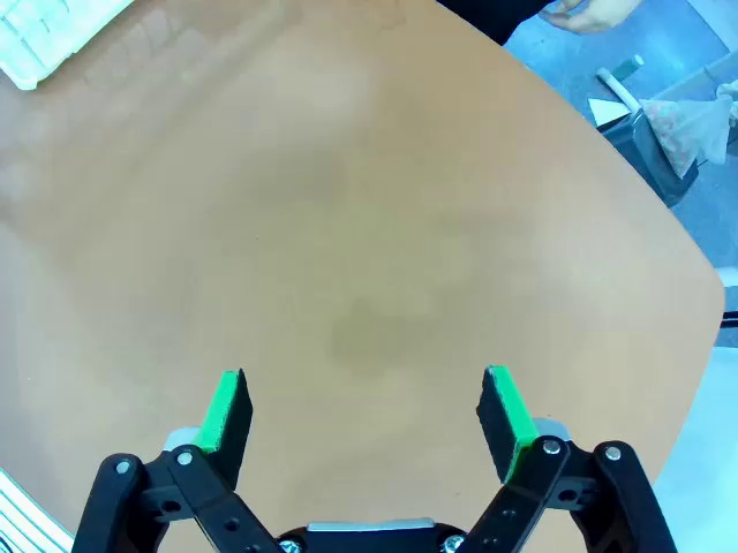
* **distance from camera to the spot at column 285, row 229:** 30.5 centimeters.
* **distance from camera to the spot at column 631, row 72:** 122.6 centimeters.
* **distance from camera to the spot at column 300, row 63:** 32.6 centimeters.
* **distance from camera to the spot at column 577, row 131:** 36.2 centimeters.
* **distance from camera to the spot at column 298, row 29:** 33.1 centimeters.
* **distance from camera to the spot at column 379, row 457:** 29.3 centimeters.
